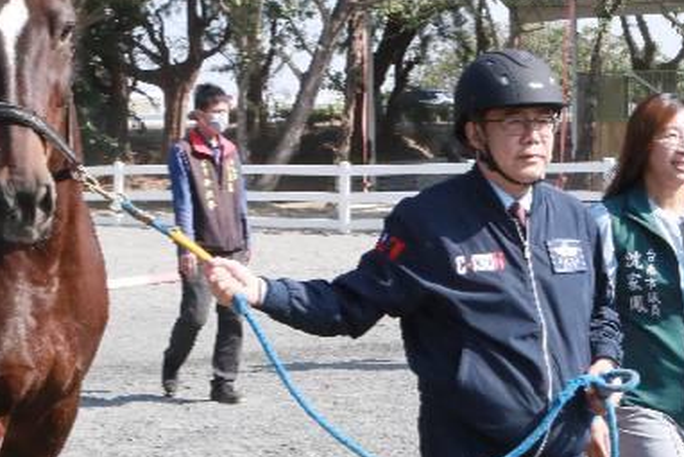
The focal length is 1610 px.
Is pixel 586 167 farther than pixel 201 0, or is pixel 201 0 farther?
pixel 201 0

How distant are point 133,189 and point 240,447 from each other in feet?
79.4

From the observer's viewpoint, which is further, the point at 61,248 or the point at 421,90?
the point at 421,90

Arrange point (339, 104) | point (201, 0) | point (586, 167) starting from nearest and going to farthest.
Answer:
point (586, 167), point (201, 0), point (339, 104)

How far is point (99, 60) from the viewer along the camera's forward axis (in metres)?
35.9

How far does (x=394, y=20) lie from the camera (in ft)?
113

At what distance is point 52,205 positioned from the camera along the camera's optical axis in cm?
401

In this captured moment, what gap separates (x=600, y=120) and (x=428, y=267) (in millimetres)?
26029

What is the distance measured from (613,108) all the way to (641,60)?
5706 millimetres

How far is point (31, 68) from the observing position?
4138mm

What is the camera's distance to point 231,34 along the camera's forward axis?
32914 millimetres

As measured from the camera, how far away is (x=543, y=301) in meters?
3.59

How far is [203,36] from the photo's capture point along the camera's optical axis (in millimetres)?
35763

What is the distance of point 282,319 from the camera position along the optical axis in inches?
145

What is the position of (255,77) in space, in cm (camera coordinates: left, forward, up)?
(184, 3420, 319)

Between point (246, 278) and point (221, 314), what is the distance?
6.42 metres

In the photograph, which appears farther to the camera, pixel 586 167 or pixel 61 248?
pixel 586 167

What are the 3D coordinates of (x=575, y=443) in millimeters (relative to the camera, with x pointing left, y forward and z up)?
(-522, 3620, -481)

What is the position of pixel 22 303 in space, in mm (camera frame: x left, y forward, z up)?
(850, 4255, -200)

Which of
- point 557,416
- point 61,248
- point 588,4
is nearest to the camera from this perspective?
point 557,416

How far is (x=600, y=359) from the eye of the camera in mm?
3813

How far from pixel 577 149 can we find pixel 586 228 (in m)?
26.3

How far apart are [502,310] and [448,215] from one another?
0.81ft
